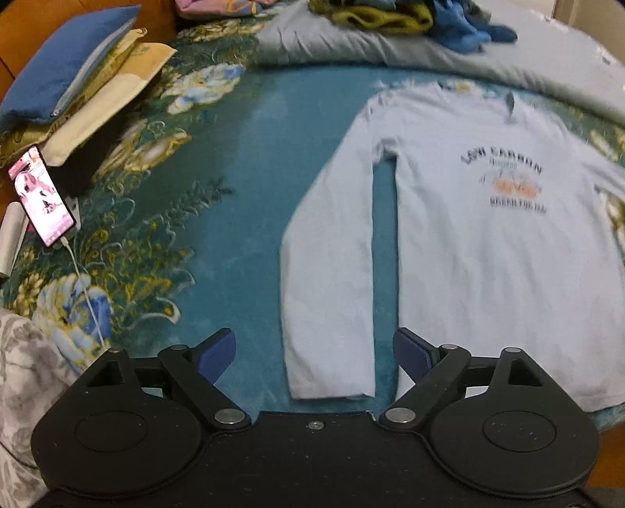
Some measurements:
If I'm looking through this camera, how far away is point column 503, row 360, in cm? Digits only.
8
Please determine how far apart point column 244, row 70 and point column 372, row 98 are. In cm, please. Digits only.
32
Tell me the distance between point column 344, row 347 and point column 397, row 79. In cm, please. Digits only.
47
